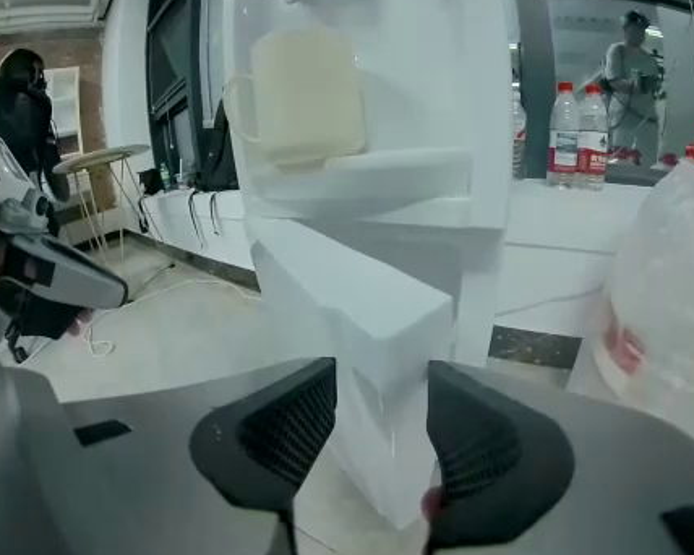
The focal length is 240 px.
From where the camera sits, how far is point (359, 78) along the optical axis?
17.5cm

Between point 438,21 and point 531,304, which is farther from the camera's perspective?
point 531,304

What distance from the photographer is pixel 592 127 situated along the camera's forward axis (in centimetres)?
28.4

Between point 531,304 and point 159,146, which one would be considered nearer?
point 531,304

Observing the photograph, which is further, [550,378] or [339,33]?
[550,378]

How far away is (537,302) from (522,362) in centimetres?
16.0

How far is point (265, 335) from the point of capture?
70.5 cm

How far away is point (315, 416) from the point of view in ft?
0.320

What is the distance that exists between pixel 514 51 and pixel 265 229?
0.762m

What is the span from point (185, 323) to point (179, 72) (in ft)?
5.705

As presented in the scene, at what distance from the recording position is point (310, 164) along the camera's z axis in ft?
0.558

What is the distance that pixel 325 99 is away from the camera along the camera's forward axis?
141mm

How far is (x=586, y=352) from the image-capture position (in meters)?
0.286

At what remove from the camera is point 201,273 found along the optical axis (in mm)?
1167

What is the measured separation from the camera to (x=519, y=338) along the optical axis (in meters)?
0.458

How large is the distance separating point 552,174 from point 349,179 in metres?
0.496

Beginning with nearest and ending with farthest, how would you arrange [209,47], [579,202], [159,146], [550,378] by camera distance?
[579,202] → [550,378] → [209,47] → [159,146]

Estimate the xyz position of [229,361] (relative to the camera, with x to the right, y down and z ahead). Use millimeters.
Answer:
(-312, 224, 628)

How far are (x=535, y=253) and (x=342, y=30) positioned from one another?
461 mm

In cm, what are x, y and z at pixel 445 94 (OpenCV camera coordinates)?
(7.0, -13.4, 14.2)

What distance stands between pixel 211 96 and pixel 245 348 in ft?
4.780

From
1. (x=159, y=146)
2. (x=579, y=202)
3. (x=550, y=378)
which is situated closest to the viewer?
(x=579, y=202)

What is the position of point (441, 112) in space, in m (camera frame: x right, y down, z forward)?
(0.069, -0.123, 0.150)
